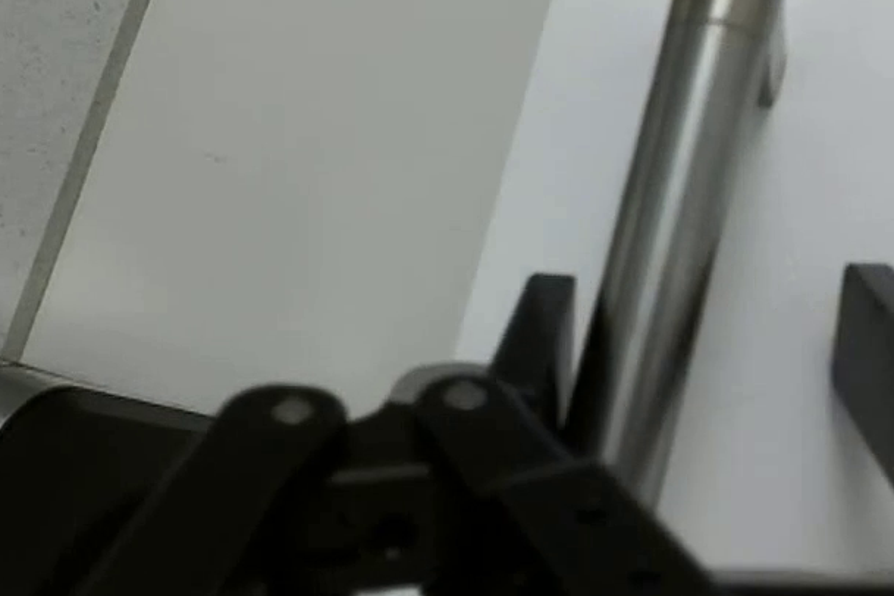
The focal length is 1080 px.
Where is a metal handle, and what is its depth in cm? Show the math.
Location: (677, 194)
Edges: (616, 213), (720, 239)
Apparent size = √((720 - 616)² + (239 - 213)²) = 107 px
True size ≈ 1.7 cm
Distance from the camera = focal length × true size / apparent size = 1080 × 1.7 / 107 = 17.2 cm
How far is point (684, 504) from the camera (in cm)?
18.3
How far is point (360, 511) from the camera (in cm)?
11.5
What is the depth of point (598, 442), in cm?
16.5
